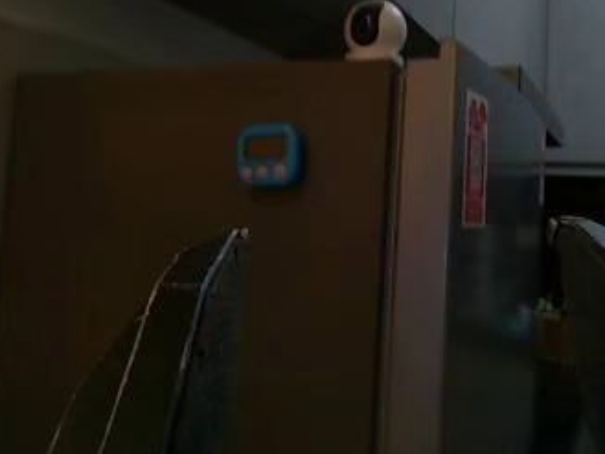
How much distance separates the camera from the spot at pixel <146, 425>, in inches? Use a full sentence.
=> The spot at pixel <146, 425> has a depth from the camera of 3.0 inches.
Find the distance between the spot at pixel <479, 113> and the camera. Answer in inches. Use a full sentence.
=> From the lens, the spot at pixel <479, 113> is about 28.2 inches away.
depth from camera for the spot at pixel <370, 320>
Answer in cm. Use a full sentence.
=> Looking through the camera, the spot at pixel <370, 320> is about 64.1 centimeters away.
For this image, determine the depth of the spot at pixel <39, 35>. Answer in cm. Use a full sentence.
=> From where the picture was taken, the spot at pixel <39, 35> is about 87.2 centimeters away.
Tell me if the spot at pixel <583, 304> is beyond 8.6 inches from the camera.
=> No.
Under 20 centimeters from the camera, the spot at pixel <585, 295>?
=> Yes.
